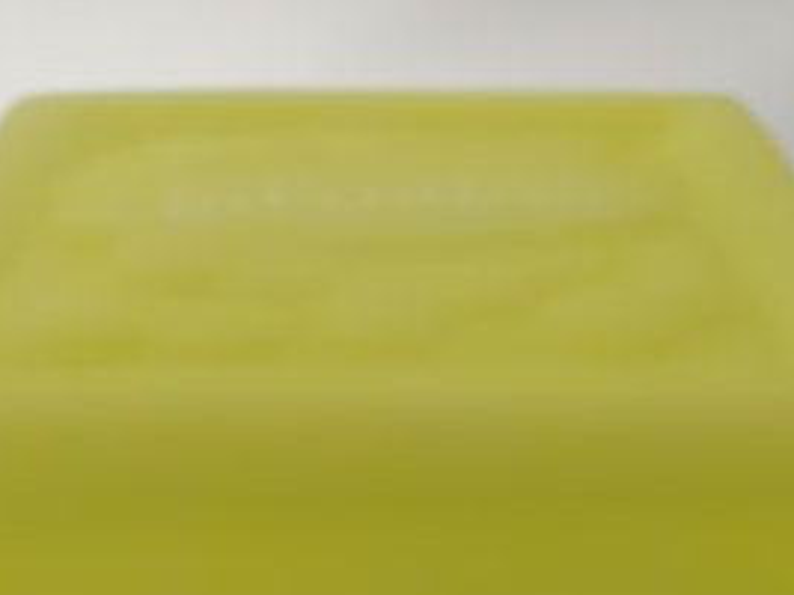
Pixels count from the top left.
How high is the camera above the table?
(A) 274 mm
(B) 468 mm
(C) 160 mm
(A) 274 mm
